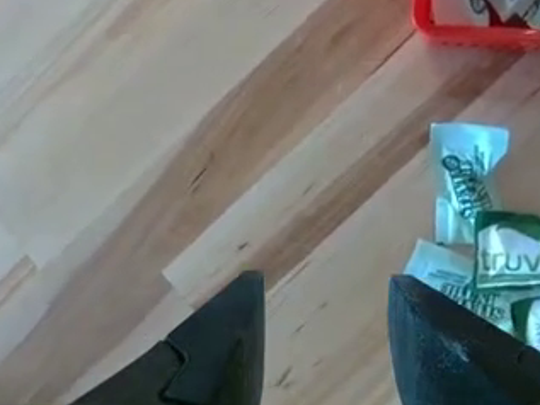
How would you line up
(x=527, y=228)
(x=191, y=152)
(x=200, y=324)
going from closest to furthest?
(x=200, y=324), (x=527, y=228), (x=191, y=152)

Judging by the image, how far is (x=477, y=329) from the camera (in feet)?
0.26

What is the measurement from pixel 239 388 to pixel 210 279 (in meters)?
0.21

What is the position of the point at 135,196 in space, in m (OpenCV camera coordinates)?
(-0.069, -0.003, 0.287)

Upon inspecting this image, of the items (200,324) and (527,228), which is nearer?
(200,324)

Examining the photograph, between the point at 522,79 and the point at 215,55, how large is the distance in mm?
154

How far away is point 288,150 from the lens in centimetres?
28.0

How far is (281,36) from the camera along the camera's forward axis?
28.3cm

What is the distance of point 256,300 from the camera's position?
93 millimetres

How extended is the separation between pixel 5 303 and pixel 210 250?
0.372 ft

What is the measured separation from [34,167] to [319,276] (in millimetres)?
160

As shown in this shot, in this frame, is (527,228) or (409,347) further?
(527,228)

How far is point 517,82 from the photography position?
26.9cm

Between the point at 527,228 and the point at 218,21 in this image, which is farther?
the point at 218,21

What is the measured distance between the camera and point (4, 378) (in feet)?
0.95

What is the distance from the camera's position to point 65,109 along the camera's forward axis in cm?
29.4

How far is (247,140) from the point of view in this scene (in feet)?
0.93

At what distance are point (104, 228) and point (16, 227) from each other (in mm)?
49

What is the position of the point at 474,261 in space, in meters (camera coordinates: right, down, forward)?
(0.099, 0.028, 0.262)

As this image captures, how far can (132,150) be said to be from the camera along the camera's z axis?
0.29 metres

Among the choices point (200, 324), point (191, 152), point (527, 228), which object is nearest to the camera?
point (200, 324)

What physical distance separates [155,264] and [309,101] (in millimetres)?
115

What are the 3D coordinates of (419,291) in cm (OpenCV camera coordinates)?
(2.7, 1.6, 9.7)
